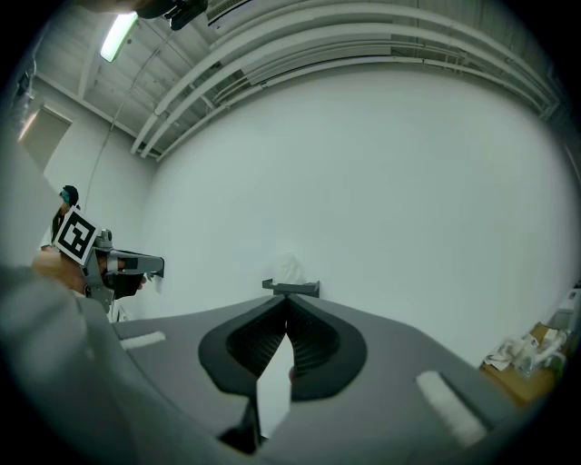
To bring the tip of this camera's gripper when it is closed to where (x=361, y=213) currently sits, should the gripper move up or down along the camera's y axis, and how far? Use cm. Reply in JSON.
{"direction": "up", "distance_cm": 11.1}

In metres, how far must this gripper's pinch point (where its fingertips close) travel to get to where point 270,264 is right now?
0.480

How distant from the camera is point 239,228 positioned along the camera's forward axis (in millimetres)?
675

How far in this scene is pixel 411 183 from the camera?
16.76 inches

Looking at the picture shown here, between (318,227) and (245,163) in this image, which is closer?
(318,227)

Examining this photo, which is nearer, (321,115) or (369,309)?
(369,309)

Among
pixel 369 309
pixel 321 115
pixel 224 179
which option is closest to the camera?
pixel 369 309

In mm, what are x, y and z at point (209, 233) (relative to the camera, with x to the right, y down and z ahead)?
(-478, 28, 754)

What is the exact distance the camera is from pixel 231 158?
33.30 inches

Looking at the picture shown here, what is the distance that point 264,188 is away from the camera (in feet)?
2.203

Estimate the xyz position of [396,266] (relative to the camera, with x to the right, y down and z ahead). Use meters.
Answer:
(0.376, 0.131, 0.400)

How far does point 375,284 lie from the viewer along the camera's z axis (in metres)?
0.415

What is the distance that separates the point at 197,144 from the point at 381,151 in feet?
5.390

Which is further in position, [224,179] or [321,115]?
[224,179]

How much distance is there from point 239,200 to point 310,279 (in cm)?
54.4

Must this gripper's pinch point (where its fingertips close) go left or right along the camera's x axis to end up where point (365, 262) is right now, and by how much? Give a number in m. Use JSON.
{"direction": "right", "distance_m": 0.279}

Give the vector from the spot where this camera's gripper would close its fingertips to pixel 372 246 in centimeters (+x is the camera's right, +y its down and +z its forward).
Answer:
(30.7, 1.0, 33.9)

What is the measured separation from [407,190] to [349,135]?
377mm

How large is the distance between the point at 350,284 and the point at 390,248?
0.194 m

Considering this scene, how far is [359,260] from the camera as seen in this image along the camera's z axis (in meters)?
0.454

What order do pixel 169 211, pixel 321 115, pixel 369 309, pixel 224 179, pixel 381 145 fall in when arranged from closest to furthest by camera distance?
pixel 369 309 → pixel 381 145 → pixel 321 115 → pixel 224 179 → pixel 169 211

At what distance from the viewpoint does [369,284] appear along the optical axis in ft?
1.386

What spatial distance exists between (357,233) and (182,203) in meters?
1.282

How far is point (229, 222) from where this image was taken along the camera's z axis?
71.0cm

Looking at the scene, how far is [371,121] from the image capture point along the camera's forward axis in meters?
0.539

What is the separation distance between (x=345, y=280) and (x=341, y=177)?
0.412 metres

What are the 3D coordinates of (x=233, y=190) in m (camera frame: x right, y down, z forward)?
(-0.323, -0.227, 0.753)
